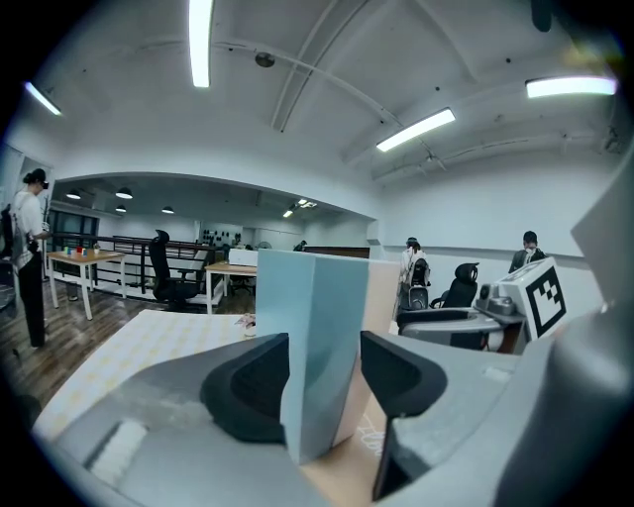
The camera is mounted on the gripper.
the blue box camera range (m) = 0.11
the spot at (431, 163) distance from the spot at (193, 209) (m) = 6.94
